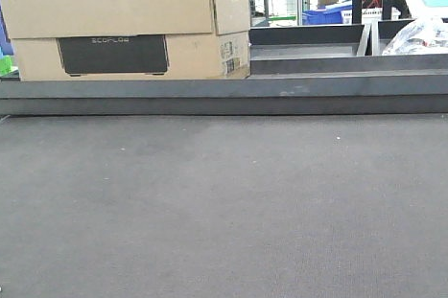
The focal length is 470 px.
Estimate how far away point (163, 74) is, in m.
0.987
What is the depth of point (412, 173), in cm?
72.1
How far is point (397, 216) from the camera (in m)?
0.629
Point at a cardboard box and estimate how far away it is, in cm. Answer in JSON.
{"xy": [63, 38], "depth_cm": 98.9}
